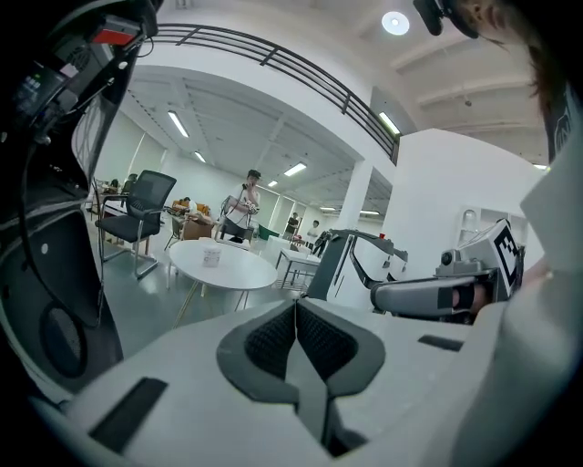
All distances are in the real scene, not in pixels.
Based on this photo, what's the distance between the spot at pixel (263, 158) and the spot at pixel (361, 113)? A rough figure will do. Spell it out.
Ten feet.
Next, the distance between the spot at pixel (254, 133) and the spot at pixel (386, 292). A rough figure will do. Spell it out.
Twelve feet.
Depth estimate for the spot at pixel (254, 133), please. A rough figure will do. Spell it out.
Nine feet.
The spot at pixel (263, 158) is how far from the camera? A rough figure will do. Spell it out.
Thirteen feet.
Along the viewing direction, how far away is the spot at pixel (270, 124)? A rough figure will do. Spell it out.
Eight feet.
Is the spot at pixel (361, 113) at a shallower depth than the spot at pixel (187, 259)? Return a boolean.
False
